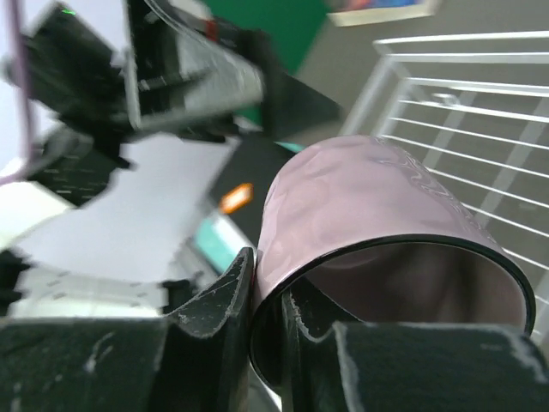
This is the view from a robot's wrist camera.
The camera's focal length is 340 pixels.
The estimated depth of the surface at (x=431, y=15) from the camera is 537 mm.
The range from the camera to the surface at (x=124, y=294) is 501 mm.
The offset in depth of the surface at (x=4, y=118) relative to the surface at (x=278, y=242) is 508 mm.
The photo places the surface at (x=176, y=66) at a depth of 197 mm.
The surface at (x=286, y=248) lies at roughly 99 mm from the camera.
